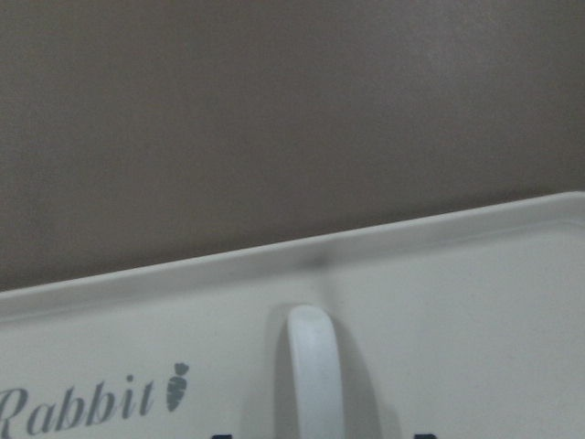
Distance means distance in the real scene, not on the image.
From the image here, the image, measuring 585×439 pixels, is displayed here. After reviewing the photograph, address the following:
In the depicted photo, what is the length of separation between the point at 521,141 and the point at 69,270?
0.20 meters

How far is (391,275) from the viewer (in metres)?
0.17

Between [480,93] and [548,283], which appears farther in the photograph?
[480,93]

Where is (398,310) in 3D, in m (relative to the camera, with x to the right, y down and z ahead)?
(0.041, 0.035, 0.167)

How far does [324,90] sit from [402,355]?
0.12 metres

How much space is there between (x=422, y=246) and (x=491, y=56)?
9.7 centimetres

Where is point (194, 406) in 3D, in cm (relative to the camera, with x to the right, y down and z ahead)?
(-3.7, 6.9, 15.8)

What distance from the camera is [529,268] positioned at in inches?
6.73

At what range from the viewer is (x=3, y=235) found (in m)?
0.17

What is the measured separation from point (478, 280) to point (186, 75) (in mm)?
153

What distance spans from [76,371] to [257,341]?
0.07m

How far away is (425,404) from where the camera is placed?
15.9 centimetres

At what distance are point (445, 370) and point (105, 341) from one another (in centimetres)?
13.1

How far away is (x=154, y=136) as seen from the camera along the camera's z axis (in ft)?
0.61

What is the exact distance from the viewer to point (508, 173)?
182mm

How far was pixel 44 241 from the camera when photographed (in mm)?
175

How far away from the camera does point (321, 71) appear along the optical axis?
0.19 meters

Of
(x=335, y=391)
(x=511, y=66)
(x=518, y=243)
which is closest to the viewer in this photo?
(x=335, y=391)

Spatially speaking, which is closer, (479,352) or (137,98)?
(479,352)

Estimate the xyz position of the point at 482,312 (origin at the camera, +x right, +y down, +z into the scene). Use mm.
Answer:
(74, 35, 167)

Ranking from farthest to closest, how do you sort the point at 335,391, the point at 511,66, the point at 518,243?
1. the point at 511,66
2. the point at 518,243
3. the point at 335,391

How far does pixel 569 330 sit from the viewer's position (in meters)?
0.17

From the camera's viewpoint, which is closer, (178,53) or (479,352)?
(479,352)
